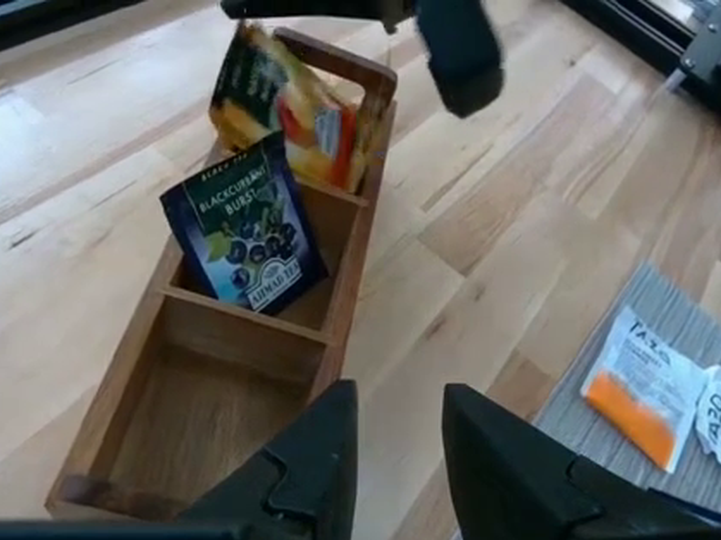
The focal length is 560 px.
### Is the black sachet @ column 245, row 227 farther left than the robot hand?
Yes.

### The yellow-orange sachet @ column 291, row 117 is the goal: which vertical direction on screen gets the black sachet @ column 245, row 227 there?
Up.

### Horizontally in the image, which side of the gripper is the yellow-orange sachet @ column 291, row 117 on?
Left.

